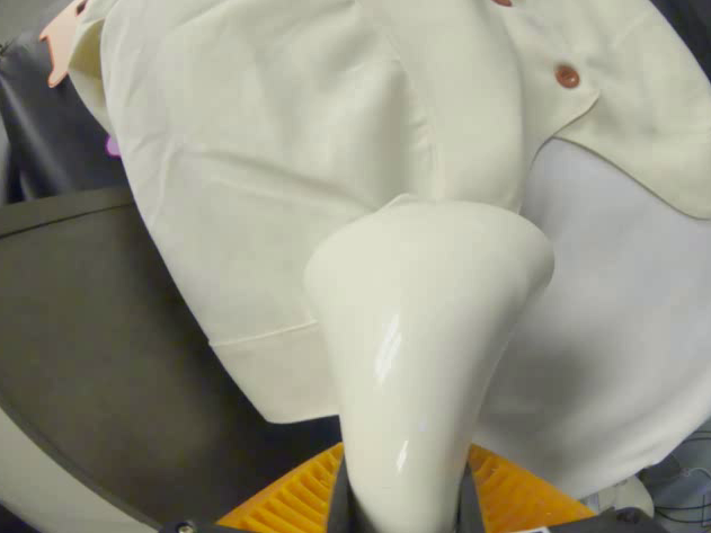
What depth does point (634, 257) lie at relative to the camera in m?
0.159

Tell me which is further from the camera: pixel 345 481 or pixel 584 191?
pixel 584 191

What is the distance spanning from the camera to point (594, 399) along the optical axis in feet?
0.554

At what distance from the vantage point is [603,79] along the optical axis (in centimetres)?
13.8

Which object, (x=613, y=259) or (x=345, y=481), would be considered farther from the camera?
(x=613, y=259)

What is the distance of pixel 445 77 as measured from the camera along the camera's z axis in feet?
0.475

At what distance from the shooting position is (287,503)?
8.3 centimetres

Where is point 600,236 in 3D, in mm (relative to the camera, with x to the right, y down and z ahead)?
(123, -20, 157)

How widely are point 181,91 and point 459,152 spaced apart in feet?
0.482

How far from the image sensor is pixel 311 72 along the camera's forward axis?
15.2 cm

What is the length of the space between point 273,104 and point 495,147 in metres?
0.103

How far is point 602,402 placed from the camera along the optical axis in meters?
0.168

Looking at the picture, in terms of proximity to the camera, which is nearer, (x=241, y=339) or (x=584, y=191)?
(x=584, y=191)

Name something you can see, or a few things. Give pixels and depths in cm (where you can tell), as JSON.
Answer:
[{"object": "garment steamer", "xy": [417, 367]}, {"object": "cream shirt", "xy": [310, 153], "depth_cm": 15.8}, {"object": "white under-layer", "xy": [648, 325], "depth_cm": 16.4}]

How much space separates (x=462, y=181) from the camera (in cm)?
15.1

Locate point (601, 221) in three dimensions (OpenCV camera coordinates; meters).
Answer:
(0.122, -0.029, 0.155)

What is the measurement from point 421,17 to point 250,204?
13.5 centimetres

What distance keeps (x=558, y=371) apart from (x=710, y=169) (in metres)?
0.174
